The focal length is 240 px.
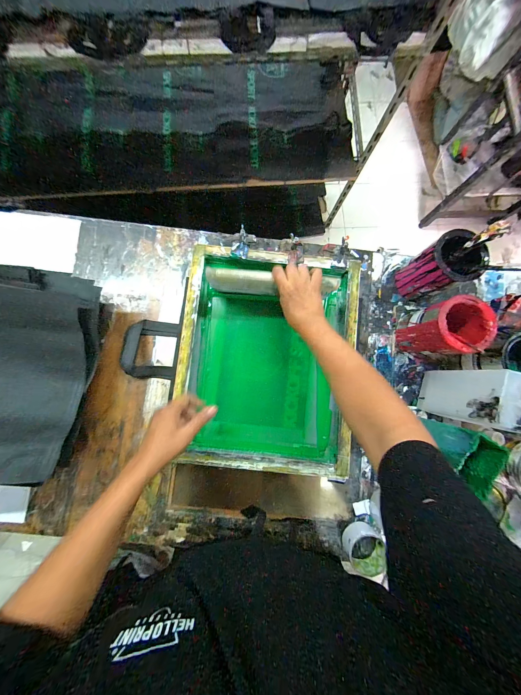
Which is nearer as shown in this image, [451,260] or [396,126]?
[451,260]

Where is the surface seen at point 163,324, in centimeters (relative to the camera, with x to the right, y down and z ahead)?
(-23.8, -5.7, 60.1)

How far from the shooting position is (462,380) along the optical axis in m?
0.483

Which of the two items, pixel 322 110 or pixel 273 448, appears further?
pixel 322 110

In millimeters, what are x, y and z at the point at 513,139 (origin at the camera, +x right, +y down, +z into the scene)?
(1099, -904, 1059)

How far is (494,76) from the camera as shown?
1.179 metres

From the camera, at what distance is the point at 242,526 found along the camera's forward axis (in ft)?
1.791

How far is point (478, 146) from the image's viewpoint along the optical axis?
1382 mm

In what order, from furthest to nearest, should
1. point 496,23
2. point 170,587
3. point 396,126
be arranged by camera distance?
1. point 396,126
2. point 496,23
3. point 170,587

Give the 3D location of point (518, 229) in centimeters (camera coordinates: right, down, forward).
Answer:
(170.6, -78.2, 160.8)

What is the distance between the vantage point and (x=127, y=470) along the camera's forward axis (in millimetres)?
358

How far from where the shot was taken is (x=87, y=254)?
622mm

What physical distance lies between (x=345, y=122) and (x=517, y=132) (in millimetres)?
705

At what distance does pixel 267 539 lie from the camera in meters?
0.547

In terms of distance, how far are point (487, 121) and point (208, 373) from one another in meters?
2.001

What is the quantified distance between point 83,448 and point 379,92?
2.611 metres

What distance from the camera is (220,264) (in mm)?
574

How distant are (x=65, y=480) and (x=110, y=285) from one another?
46.3cm

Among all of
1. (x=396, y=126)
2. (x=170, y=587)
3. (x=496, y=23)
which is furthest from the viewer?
(x=396, y=126)

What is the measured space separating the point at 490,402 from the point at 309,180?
47.80 inches

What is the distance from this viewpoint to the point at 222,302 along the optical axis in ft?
1.941

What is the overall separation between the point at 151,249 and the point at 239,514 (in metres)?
0.680
